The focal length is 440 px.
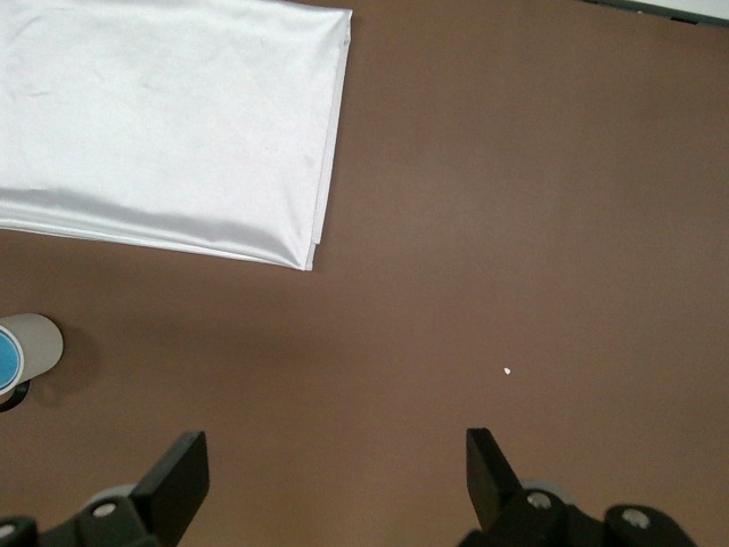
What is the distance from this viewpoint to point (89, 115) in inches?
23.26

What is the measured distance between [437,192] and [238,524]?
1.841ft

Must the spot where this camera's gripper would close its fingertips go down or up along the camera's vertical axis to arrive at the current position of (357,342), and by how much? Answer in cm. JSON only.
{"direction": "down", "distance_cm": 3.5}

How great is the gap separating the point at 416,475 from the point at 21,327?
1.862ft

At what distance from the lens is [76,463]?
62.9cm

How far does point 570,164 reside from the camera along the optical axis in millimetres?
615

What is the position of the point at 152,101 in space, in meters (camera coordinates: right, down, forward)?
(-0.291, -0.235, 0.592)

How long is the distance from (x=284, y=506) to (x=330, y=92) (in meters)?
0.59

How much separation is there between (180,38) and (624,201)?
0.65 metres

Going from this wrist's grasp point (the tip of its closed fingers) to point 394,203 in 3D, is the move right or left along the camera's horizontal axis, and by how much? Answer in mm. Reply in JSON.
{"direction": "right", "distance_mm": 49}

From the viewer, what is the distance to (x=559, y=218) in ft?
2.04

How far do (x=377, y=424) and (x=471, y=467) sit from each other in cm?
51.6

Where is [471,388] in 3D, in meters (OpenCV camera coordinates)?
(0.150, 0.163, 0.636)

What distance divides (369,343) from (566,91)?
44.6 cm

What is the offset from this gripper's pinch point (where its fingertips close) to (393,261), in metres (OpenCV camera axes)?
(0.048, -0.079, 0.455)

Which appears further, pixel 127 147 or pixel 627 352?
pixel 627 352

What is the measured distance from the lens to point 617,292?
24.81 inches

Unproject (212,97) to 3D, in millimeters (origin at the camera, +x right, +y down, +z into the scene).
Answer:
(-210, -241, 594)

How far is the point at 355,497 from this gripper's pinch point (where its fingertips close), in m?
0.55

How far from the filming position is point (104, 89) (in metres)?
0.59

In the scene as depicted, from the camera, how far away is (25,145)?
59.0cm

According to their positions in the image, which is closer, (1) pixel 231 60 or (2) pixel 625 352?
(1) pixel 231 60

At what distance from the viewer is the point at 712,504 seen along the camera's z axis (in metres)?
0.66

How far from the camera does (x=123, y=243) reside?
60.6 centimetres
